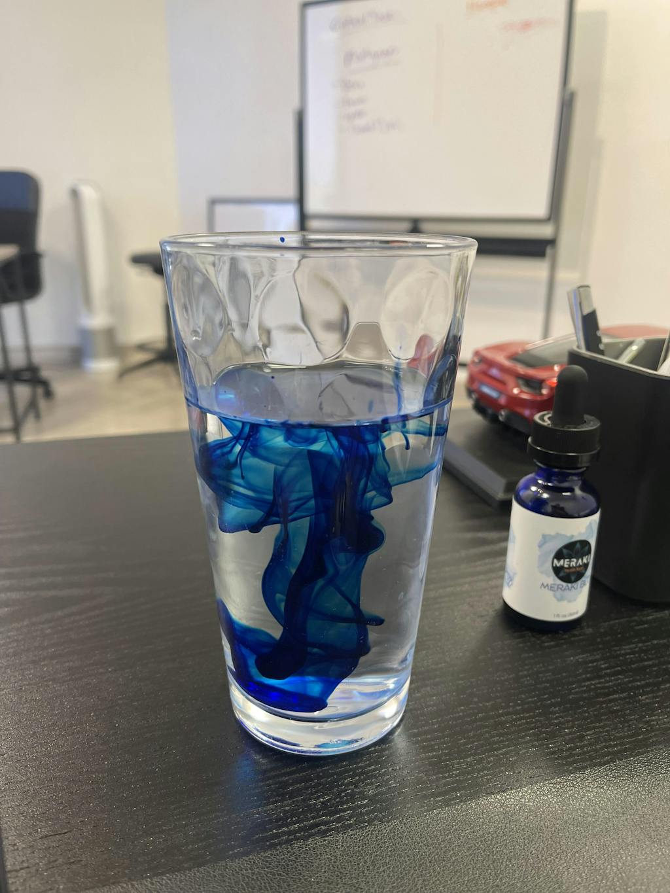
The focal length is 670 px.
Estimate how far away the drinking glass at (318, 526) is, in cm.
24.1
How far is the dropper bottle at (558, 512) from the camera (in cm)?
32.5
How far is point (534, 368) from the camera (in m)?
0.553
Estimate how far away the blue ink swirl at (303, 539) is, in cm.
23.8
